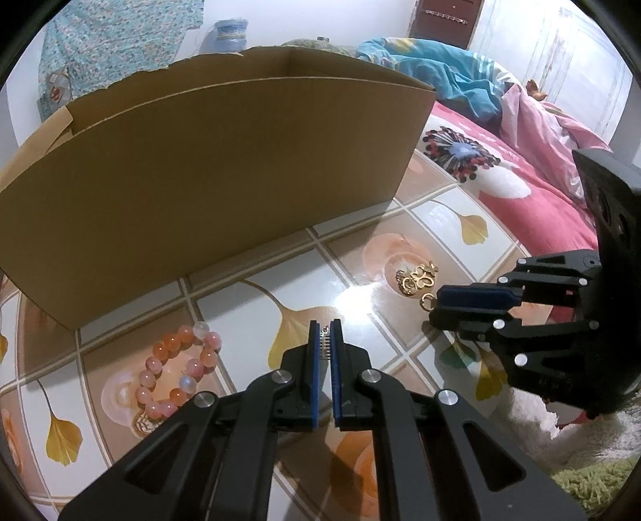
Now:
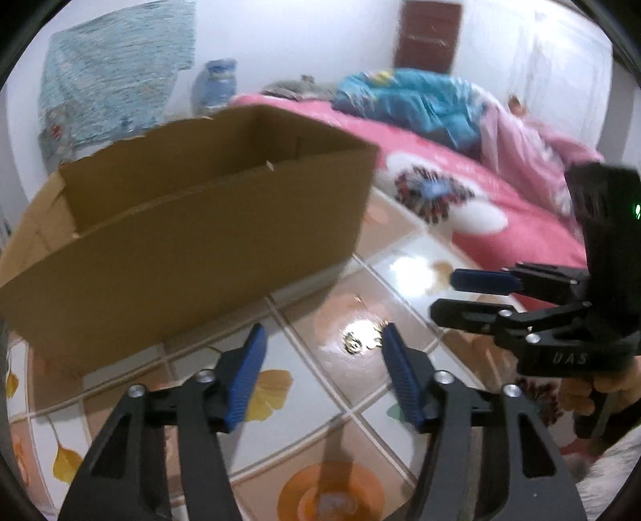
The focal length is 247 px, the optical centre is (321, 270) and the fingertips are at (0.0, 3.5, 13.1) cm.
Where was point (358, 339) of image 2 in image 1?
[408, 278]
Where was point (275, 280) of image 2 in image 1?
[318, 213]
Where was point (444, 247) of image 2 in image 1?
[475, 203]
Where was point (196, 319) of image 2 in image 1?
[230, 248]
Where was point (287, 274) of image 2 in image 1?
[333, 205]
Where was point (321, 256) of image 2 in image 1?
[367, 191]
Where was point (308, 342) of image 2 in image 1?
[357, 278]
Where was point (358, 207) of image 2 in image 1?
[410, 142]
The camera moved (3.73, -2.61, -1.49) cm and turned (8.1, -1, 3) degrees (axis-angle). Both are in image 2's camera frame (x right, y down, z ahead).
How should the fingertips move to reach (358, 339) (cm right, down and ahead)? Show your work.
In image 1: (408, 278)
Lens distortion: small
Corrected for the turn = (408, 278) rotated by (-8.1, 1, -3) degrees = (415, 309)
Shift in x = 415 - 358 = 57 px
Pixels from centre = 415 - 321 = 94 px
Depth = (focal length · move right - pixels from centre · move ahead) / shift = (247 · 3.73 - 94 · (-1.49)) / 57 = (921.31 - (-140.06)) / 57 = 1061.37 / 57 = 18.6 cm
Right of the camera ≈ 2.9 cm
Down from the camera ≈ 5.4 cm
From the fingertips = (right, down, depth) - fingertips = (2.9, 5.4, 18.6) - (0.0, 3.5, 13.1) = (2.9, 1.9, 5.5) cm
Between the fingers? no
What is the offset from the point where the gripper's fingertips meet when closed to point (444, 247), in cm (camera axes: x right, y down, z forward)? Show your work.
In image 1: (475, 203)
Lens distortion: too large to triangulate
Estimated depth ≈ 25.4 cm
Right of the camera ≈ 13.9 cm
Down from the camera ≈ -2.6 cm
From the fingertips = (right, down, depth) - fingertips = (13.9, -2.6, 25.4) - (0.0, 3.5, 13.1) = (13.9, -6.1, 12.3) cm
Between the fingers? no
